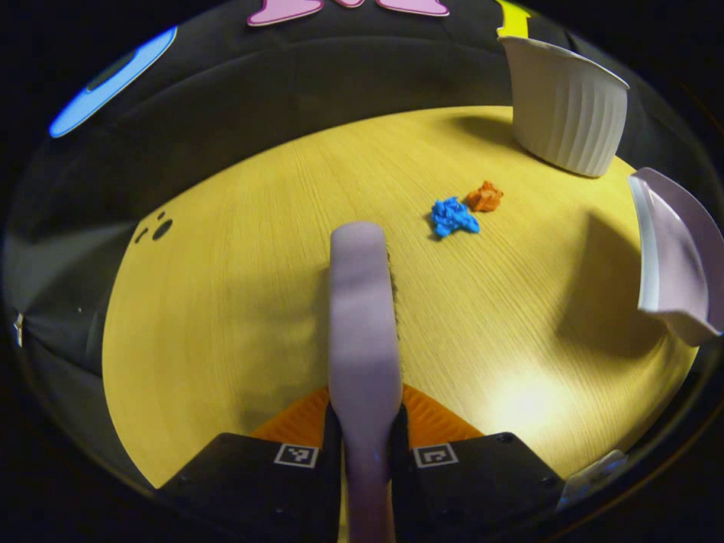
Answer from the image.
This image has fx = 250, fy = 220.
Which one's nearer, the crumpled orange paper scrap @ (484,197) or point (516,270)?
point (516,270)
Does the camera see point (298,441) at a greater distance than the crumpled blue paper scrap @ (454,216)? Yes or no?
No
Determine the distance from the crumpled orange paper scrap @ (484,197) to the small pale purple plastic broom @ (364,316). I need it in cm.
17.2
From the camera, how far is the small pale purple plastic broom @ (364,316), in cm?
11.4
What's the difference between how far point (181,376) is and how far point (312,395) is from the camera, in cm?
5.3
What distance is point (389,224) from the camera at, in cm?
21.8
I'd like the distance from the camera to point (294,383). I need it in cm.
15.2
